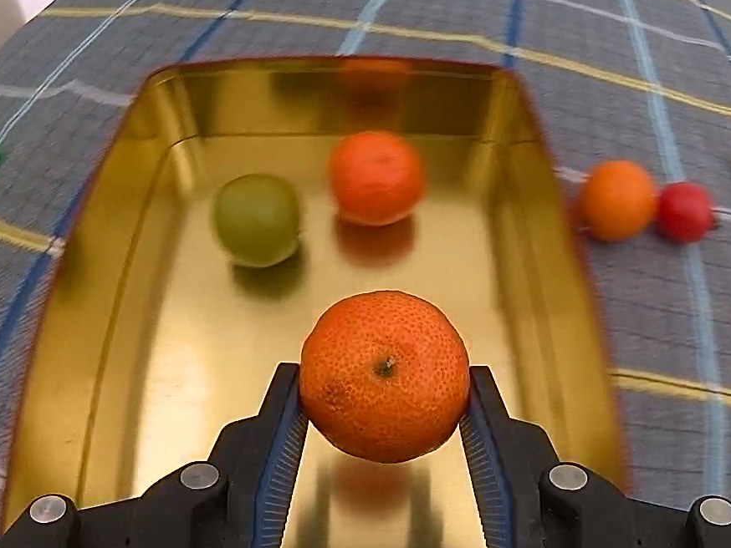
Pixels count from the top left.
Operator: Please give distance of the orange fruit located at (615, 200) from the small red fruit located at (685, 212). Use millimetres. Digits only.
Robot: 44
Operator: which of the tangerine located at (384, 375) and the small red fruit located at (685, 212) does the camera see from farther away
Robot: small red fruit
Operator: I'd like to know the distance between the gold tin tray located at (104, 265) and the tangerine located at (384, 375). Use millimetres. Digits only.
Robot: 137
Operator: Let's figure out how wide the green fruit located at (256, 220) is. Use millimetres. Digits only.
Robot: 36
